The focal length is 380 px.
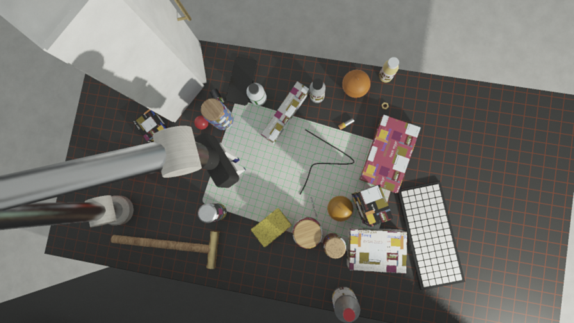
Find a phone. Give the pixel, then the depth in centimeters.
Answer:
(241, 81), 121.6 centimeters

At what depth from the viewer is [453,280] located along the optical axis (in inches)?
43.62

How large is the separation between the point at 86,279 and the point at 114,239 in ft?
1.296

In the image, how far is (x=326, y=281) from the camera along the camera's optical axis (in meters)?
1.148

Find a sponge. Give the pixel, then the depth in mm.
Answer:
(271, 227), 1137 mm

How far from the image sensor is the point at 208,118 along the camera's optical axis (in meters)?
1.071

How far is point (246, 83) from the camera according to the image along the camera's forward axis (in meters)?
1.214

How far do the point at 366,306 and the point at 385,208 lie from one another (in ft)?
1.108

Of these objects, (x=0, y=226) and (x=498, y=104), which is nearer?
(x=0, y=226)

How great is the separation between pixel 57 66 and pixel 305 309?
174.2 centimetres

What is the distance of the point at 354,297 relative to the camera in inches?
41.17

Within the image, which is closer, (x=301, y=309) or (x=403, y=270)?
(x=403, y=270)

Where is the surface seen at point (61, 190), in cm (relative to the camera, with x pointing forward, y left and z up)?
(59.6, 35.3, -4.5)

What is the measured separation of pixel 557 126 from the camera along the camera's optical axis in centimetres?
114.8

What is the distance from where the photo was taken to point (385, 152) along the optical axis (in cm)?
113.3

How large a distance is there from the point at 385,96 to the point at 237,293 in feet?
3.275

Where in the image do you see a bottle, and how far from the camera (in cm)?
(345, 304), 99.6 cm

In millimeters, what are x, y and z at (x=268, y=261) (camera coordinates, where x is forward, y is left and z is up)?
(1165, 56, -304)

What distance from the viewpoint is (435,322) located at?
111.6 centimetres

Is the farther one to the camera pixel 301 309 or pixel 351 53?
pixel 351 53
